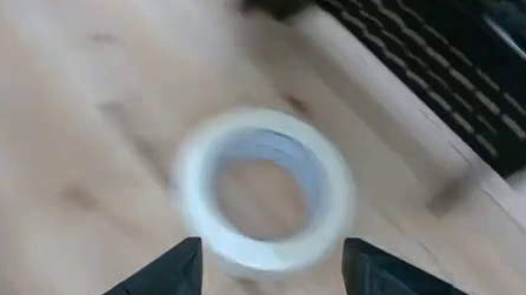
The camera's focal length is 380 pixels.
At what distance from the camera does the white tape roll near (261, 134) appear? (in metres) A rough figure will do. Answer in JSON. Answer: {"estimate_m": 0.27}
